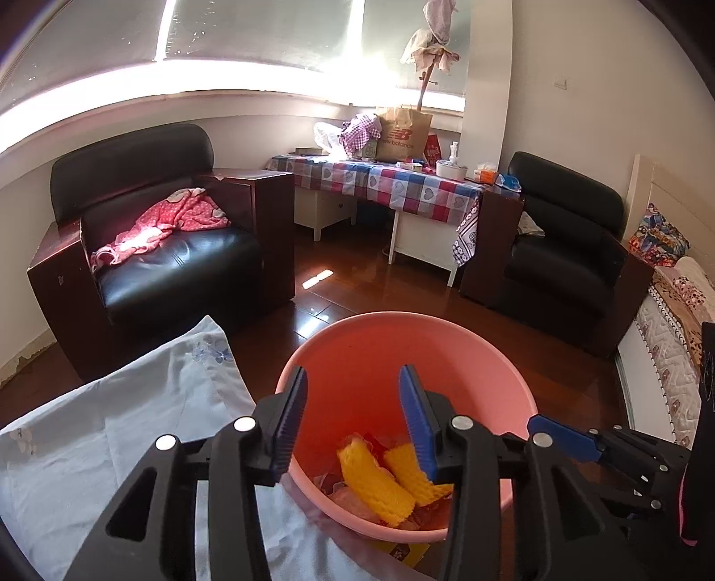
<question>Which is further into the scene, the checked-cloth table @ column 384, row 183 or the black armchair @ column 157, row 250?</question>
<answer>Probably the checked-cloth table.</answer>
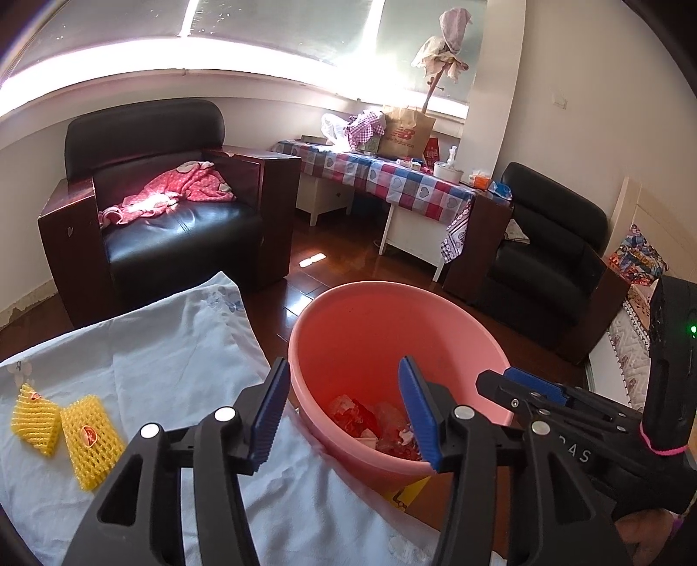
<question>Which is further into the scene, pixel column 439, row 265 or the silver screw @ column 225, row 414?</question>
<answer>Probably pixel column 439, row 265.</answer>
